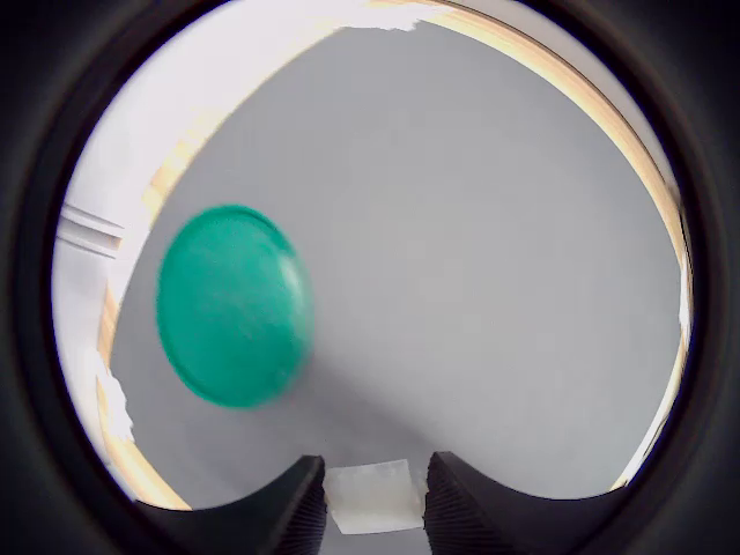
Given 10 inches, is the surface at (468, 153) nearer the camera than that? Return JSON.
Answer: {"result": true}
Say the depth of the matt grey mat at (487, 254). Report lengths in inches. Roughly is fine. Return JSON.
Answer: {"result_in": 5}
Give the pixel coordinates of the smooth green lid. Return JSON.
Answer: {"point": [230, 306]}
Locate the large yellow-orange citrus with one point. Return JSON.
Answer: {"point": null}
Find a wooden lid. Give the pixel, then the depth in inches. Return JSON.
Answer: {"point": null, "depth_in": null}
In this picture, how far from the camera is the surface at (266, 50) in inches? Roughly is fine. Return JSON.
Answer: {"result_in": 6}
